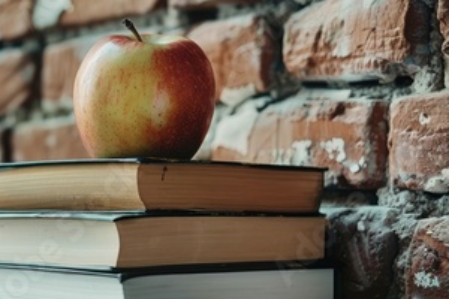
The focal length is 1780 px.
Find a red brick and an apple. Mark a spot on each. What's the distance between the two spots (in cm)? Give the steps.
Red brick: pixel (312, 138), depth ≈ 115.5 cm
Apple: pixel (144, 96), depth ≈ 107.4 cm
Difference in the image plane ≈ 11.4 cm
Depth difference = 115.5 − 107.4 = 8.1 cm
Straight-line distance = √(difference in the image plane² + depth difference²) = √(11.4² + 8.1²) = 14.0 cm
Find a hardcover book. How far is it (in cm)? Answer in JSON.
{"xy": [144, 290], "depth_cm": 100.8}
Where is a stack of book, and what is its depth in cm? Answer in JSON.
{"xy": [147, 239], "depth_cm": 101.3}
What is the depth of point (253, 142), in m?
1.203
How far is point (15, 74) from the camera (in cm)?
143.1
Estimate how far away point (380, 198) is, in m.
1.117
